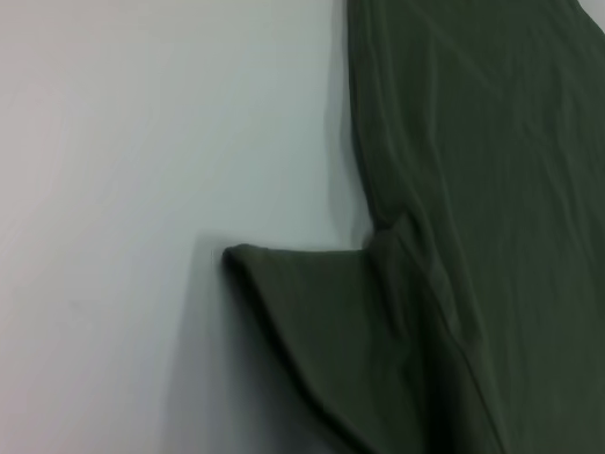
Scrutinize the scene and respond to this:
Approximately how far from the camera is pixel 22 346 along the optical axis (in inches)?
6.22

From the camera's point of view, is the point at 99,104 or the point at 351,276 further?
the point at 351,276

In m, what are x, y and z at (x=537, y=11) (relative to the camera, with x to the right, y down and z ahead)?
(0.186, -0.171, 0.567)

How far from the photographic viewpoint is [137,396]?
17.3 cm

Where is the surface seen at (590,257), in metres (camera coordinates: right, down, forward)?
(0.180, 0.019, 0.441)

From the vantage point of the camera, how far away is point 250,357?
20.5cm

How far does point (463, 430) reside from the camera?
0.823 ft

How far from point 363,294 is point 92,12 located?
12.9 centimetres

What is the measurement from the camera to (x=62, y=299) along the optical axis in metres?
0.170

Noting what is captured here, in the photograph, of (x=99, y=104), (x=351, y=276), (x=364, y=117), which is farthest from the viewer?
(x=364, y=117)

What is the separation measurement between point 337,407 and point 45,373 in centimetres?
9.7

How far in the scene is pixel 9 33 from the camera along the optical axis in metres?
0.190

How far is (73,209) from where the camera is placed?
0.597ft

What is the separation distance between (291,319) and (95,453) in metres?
0.080

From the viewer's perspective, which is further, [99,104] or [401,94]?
[401,94]

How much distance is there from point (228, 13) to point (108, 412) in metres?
0.158

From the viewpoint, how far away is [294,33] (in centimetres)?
29.2

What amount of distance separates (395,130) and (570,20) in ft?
1.281

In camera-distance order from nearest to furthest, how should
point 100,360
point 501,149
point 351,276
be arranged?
point 100,360 < point 351,276 < point 501,149

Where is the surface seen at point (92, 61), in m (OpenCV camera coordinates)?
(-0.060, -0.047, 0.207)

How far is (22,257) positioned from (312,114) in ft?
0.464

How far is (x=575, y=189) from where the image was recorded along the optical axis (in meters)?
0.471

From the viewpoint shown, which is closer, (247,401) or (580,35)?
(247,401)
